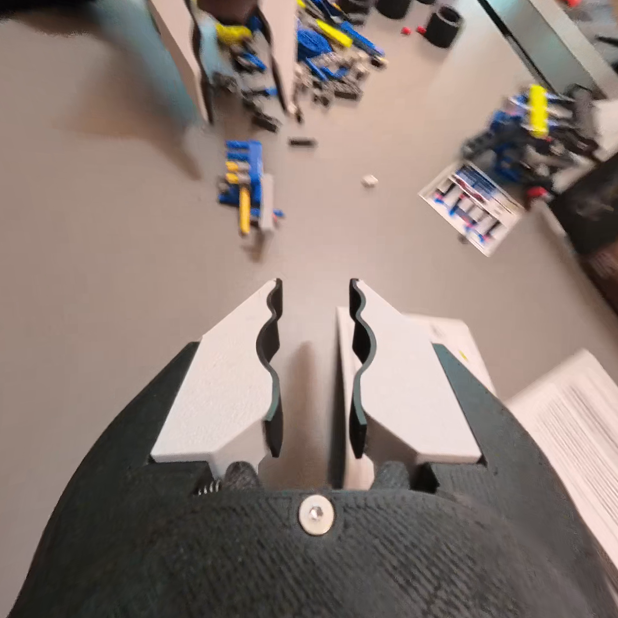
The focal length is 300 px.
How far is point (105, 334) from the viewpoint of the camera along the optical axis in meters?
0.180

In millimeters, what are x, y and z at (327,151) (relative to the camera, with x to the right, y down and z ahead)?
(18, -141, 264)

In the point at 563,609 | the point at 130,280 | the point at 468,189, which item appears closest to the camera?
the point at 563,609

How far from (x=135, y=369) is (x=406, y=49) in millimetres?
436

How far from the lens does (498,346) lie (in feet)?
0.749

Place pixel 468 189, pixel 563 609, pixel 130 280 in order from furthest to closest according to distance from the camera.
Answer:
1. pixel 468 189
2. pixel 130 280
3. pixel 563 609

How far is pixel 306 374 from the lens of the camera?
0.636 feet

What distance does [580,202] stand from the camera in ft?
0.864

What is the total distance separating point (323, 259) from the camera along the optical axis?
226 mm

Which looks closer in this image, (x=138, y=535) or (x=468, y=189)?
(x=138, y=535)

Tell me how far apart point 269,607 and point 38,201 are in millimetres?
258

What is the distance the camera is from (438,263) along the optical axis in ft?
0.804

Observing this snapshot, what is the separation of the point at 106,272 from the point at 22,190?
0.264 feet

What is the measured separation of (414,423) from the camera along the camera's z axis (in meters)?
0.068

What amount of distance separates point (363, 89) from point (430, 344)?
0.318 m

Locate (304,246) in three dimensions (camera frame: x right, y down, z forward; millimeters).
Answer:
(-2, -48, 226)

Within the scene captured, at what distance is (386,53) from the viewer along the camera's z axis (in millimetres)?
332

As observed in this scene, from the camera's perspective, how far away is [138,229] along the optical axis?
20.6cm

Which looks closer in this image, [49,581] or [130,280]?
[49,581]

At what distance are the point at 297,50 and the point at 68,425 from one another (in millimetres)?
359

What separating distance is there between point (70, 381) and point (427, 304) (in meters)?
0.238

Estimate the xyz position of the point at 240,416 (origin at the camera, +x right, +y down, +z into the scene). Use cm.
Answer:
(-1.6, 2.5, 7.1)

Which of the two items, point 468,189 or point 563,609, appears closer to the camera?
point 563,609
